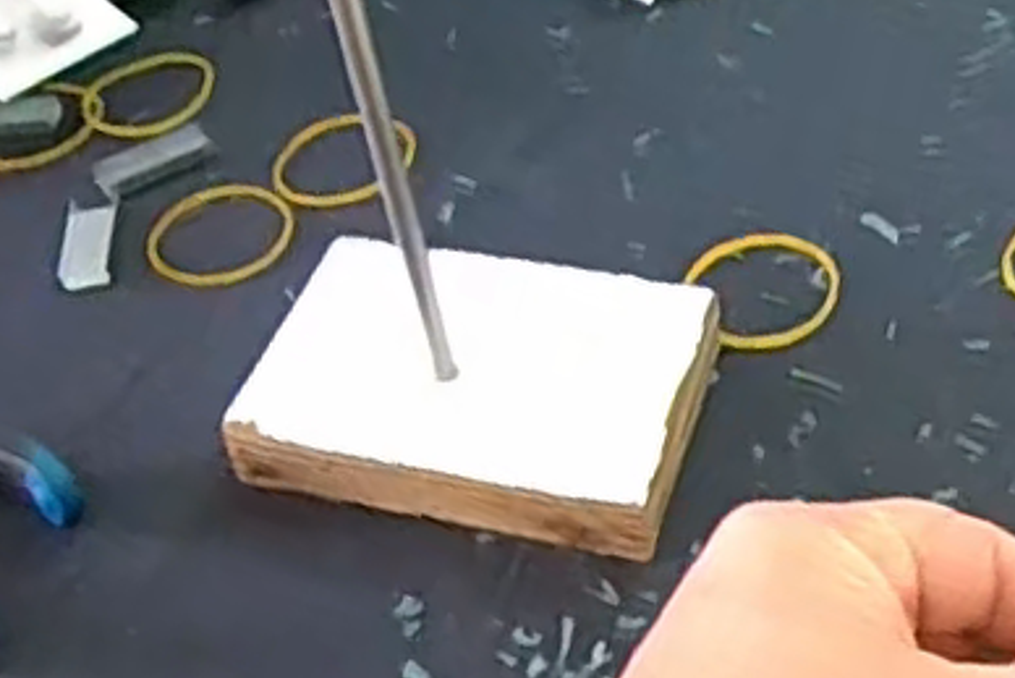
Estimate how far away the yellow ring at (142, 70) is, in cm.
46.4
